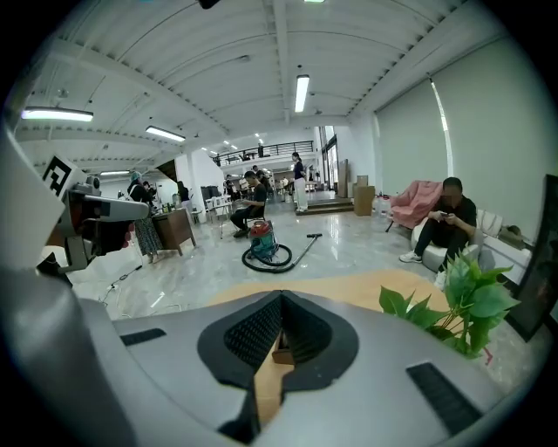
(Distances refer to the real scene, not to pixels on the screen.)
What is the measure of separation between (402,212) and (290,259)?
172.1 centimetres

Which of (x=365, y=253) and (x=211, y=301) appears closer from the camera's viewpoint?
(x=211, y=301)

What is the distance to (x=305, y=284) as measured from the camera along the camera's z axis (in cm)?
54.8

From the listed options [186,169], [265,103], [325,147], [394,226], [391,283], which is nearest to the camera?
[391,283]

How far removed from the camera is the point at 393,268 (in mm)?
1100

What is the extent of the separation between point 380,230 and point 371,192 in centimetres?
116.1

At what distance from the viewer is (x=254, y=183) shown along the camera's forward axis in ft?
7.35

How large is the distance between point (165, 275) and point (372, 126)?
16.187 feet

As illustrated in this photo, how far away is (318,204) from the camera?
12.581 ft

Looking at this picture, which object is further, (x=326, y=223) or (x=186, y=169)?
(x=186, y=169)

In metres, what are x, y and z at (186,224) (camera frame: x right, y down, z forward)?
(-1.751, -0.017, 2.116)

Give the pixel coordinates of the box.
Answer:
(281, 353)

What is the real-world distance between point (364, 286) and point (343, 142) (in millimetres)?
4987

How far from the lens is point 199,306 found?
961mm

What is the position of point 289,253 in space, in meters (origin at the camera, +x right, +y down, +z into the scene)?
(0.111, 0.361, 1.677)

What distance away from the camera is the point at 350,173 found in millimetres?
3875

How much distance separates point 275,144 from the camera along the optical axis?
508.1 cm

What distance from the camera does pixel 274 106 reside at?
2.57 m
